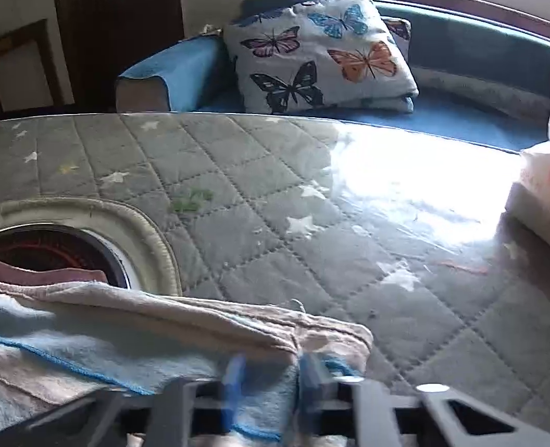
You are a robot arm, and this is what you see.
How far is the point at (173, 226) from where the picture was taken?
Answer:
10.5 inches
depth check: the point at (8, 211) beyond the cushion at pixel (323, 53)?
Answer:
no
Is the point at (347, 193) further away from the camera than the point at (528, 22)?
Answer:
no
